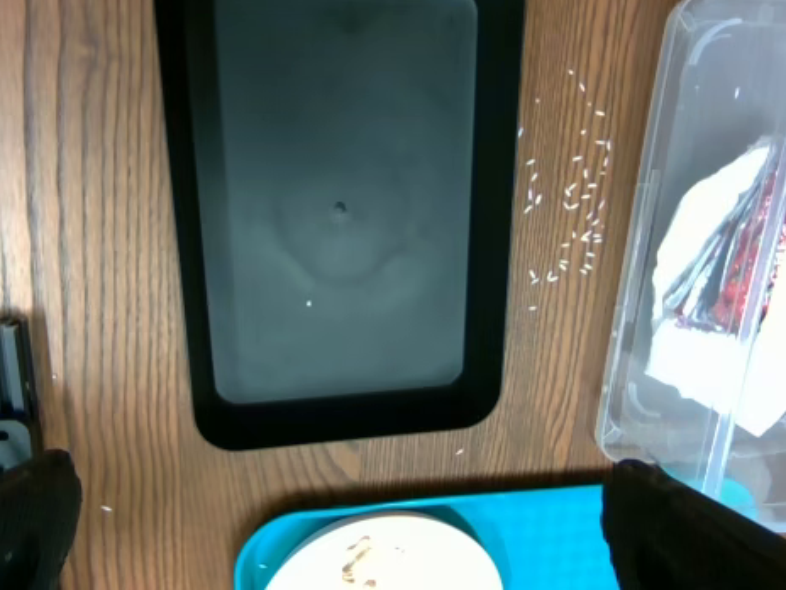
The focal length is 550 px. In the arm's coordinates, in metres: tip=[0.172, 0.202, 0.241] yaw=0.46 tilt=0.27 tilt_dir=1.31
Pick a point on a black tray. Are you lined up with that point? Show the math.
Black tray: pixel (339, 82)
Where the gripper would land: (269, 238)
Offset right in the picture ~ 0.042 m
Offset up in the picture ~ 0.091 m
Picture right, in the arm's axes = (cos(yaw), sin(yaw)) = (cos(0.46), sin(0.46)) = (0.896, 0.444)
Picture up, in the arm's axes = (-sin(yaw), cos(yaw)) = (-0.444, 0.896)
Move = offset right * picture right + offset up * picture up = 0.042 * (0.896, 0.444) + 0.091 * (-0.444, 0.896) = (-0.003, 0.100) m
New position = tip + move = (0.172, 0.202) + (-0.003, 0.100) = (0.169, 0.302) m
Length of the move = sqrt((-0.003)**2 + 0.100**2) = 0.100 m
Lined up (within 0.02 m)? 0.100 >= 0.02, so no
